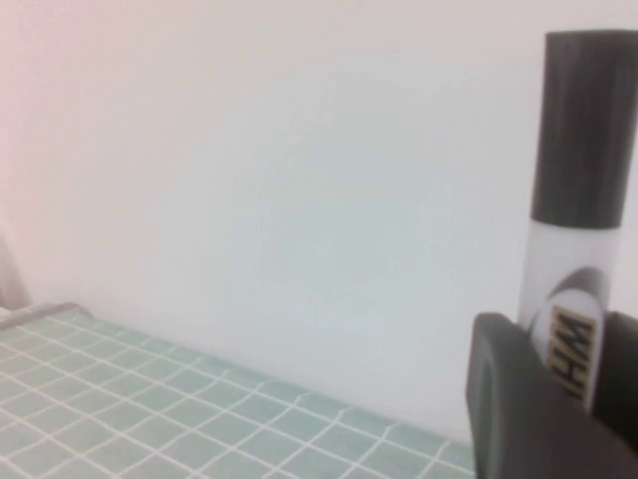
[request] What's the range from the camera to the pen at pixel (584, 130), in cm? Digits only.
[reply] 9.8
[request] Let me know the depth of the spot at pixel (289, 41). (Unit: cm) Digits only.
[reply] 48.6
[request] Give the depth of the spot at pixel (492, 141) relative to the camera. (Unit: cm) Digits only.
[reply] 41.4
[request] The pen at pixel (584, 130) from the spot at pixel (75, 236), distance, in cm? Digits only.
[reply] 75.0
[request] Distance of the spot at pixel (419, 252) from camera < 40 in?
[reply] Yes
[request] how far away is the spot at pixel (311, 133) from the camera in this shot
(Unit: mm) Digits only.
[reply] 501
